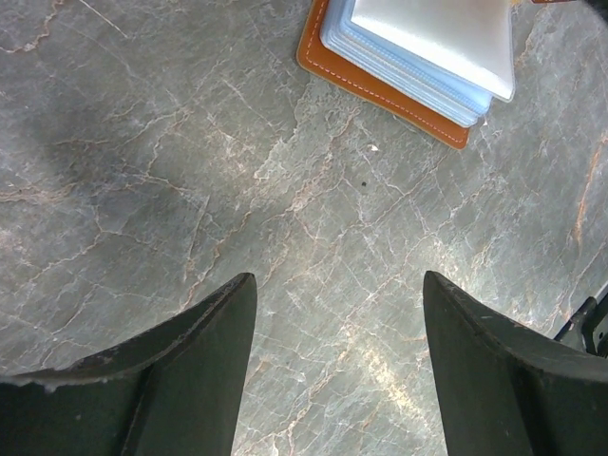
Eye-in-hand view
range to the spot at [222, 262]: 177 mm
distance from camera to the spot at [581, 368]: 59 mm
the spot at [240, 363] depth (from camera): 126 mm
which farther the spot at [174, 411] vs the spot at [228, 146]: the spot at [228, 146]
